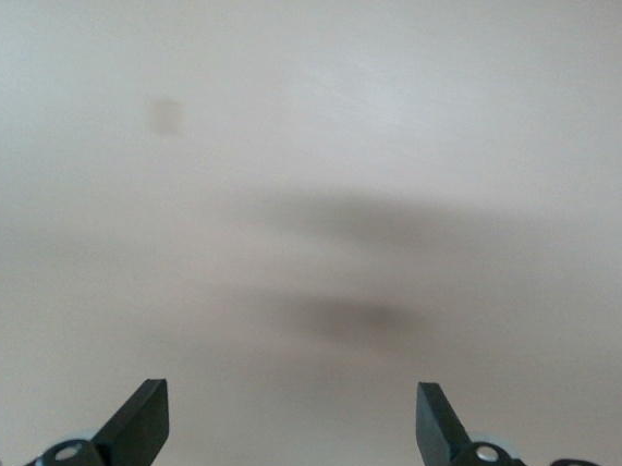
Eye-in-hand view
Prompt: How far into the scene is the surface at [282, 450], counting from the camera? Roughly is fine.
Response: Around 398mm

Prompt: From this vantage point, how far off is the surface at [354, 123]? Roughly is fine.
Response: Around 329mm

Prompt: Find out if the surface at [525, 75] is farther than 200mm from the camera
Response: Yes

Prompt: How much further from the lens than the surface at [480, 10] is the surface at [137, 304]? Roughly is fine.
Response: Around 98mm

